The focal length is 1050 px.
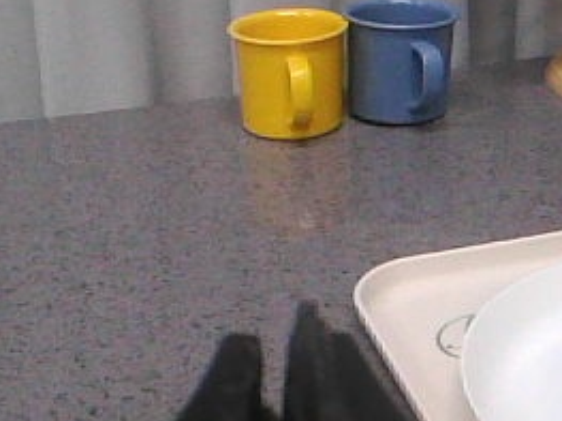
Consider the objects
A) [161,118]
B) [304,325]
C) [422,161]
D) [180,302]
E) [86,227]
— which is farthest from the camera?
[161,118]

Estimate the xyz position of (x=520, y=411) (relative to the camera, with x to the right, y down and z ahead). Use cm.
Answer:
(9.1, 7.6, 40.1)

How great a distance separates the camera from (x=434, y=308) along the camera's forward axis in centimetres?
47.5

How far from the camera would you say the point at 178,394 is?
1.399 ft

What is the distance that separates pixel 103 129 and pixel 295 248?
232 millimetres

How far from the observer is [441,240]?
540 mm

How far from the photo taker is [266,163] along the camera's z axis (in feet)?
2.12

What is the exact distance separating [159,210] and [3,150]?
0.507 ft

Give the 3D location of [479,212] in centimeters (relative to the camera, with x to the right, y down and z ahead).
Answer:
(10.8, 0.1, 56.6)

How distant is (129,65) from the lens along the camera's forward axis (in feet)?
2.40

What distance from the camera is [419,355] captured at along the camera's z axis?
440mm

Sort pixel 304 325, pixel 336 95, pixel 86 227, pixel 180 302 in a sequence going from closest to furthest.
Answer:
pixel 304 325
pixel 180 302
pixel 86 227
pixel 336 95

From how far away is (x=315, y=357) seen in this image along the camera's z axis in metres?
0.11

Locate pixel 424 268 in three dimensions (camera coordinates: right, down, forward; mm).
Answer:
(67, 27, 494)

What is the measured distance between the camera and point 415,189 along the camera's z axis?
0.60m

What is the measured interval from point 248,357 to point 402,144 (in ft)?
1.82

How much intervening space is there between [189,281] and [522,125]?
0.28 m

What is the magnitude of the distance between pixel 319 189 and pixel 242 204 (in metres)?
0.05

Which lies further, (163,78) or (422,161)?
(163,78)

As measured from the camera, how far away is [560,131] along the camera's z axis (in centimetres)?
66.8

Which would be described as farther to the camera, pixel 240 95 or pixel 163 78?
pixel 163 78

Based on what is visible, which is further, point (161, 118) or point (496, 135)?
point (161, 118)

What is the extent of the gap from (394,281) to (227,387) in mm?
389
